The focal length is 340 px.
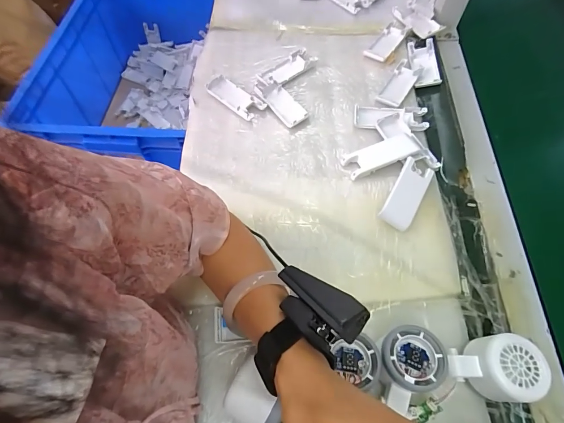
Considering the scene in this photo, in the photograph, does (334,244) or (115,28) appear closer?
(334,244)

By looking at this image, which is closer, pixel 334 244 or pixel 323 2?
pixel 334 244

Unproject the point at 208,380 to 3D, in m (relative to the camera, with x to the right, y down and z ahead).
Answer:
(-0.079, 0.180, 0.360)

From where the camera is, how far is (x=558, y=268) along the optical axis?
0.75 meters

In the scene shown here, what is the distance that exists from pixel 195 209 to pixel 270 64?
1.263 ft

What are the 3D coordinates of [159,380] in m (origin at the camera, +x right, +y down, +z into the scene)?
(-0.098, 0.135, 0.266)

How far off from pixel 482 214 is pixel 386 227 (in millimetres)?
133

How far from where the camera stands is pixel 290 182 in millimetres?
471

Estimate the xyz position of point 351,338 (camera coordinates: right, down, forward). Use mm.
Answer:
(50, 92, 253)

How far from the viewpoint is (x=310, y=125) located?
52.3 cm

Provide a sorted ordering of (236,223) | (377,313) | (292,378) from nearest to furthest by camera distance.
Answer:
1. (292,378)
2. (236,223)
3. (377,313)

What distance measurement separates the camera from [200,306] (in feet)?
1.29

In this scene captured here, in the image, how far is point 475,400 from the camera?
357mm

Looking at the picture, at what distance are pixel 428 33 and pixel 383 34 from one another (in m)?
0.07

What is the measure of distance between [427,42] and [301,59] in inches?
8.52

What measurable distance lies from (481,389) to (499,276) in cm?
14.0

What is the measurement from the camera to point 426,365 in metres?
0.33

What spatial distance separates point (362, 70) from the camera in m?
0.58

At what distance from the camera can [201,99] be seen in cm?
54.9

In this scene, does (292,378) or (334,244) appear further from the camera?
(334,244)

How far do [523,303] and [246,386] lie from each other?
12.65 inches

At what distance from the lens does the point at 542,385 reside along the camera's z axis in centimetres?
32.3

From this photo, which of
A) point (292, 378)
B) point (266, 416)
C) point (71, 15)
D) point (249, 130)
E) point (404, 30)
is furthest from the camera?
point (71, 15)
